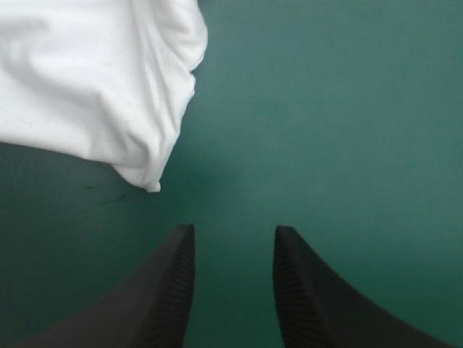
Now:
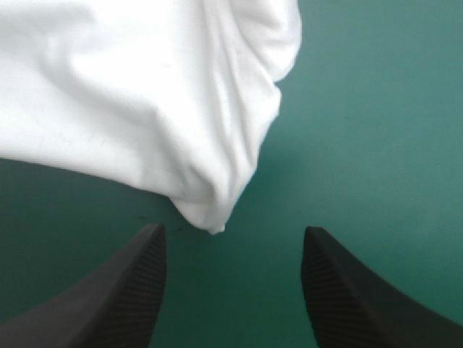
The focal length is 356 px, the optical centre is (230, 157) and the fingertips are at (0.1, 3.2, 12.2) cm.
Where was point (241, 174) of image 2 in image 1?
[168, 137]
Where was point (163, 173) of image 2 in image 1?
[108, 144]
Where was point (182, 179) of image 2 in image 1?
[123, 147]
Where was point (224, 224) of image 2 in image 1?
[159, 181]
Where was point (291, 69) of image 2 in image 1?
[201, 62]
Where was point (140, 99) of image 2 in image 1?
[87, 85]
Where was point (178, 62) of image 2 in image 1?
[116, 61]
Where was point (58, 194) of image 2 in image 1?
[18, 169]
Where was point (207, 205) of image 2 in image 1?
[145, 167]
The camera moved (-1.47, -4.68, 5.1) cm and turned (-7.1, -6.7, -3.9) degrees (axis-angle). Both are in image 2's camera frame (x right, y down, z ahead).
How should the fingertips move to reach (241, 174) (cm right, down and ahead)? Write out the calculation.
In image 1: (168, 137)
Lens distortion: small
Without the rotation = (168, 137) rotated by (7.1, 6.7, 3.9) degrees = (213, 90)
Shift in y = 90 - 174 = -84 px
Pixels from centre = 90 - 157 = -67 px
Depth = (focal length * move down - pixels from centre * move ahead) / shift = (356 * (-4.68) - (-67) * 5.1) / (-84) = (-1666.08 - (-341.7)) / (-84) = -1324.38 / (-84) = 15.8 cm
Right of the camera = (x - centre x) * depth / focal length = (241 - 230) * 15.8 / 356 = 0.5 cm
Down from the camera = (y - centre y) * depth / focal length = (174 - 157) * 15.8 / 356 = 0.8 cm
Offset = (right, down, depth) - fingertips = (0.5, 0.8, 15.8) - (0.1, 3.2, 12.2) = (0.4, -2.4, 3.6) cm
Between the fingers? no
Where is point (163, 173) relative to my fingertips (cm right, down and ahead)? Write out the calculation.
In image 1: (108, 144)
Lens distortion: small
Without the rotation = (108, 144) rotated by (7.1, 6.7, 3.9) degrees = (154, 94)
Shift in y = 94 - 173 = -79 px
Pixels from centre = 94 - 157 = -63 px
Depth = (focal length * move down - pixels from centre * move ahead) / shift = (356 * (-4.68) - (-63) * 5.1) / (-79) = (-1666.08 - (-321.3)) / (-79) = -1344.78 / (-79) = 17.0 cm
Right of the camera = (x - centre x) * depth / focal length = (163 - 230) * 17.0 / 356 = -3.2 cm
Down from the camera = (y - centre y) * depth / focal length = (173 - 157) * 17.0 / 356 = 0.8 cm
Offset = (right, down, depth) - fingertips = (-3.2, 0.8, 17.0) - (0.1, 3.2, 12.2) = (-3.3, -2.4, 4.8) cm
Between the fingers? no
